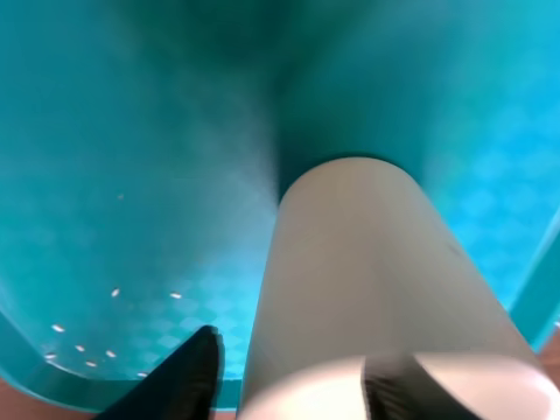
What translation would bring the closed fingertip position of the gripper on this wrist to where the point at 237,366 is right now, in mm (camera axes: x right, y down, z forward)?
(-29, 65, 144)

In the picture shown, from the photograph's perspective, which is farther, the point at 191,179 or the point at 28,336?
the point at 28,336

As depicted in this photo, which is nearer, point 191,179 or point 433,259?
point 433,259

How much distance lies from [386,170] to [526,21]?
0.192ft

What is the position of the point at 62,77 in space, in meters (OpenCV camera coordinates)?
(-0.069, -0.042, 0.121)

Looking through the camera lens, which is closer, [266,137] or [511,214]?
[266,137]

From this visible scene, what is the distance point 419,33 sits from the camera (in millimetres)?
110

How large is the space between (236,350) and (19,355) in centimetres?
12.5

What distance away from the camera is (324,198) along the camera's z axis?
0.386ft

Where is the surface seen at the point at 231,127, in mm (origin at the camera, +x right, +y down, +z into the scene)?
(-17, -28, 131)

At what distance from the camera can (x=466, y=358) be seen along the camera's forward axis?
0.067 metres

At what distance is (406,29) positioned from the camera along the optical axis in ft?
0.357

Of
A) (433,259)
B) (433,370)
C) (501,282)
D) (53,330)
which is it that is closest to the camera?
(433,370)

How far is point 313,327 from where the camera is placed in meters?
0.077

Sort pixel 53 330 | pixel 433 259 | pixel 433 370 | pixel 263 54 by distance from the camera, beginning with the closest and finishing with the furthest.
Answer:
1. pixel 433 370
2. pixel 433 259
3. pixel 263 54
4. pixel 53 330

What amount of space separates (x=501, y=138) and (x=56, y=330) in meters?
0.240

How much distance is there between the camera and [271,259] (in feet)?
0.379

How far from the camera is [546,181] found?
0.468 ft

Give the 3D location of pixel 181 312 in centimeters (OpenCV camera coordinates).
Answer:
(-5.2, 5.4, 20.2)

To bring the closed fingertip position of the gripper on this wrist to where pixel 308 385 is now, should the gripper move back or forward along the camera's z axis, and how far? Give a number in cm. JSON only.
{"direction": "back", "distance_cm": 2.5}

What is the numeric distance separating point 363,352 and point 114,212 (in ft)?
0.408

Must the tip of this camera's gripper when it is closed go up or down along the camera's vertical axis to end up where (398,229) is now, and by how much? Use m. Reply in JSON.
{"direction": "up", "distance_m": 0.029}

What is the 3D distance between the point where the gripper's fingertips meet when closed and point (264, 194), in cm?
6.8

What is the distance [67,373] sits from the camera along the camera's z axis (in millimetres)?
247

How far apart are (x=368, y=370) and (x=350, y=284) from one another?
0.77 inches

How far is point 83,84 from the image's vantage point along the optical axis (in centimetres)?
12.3
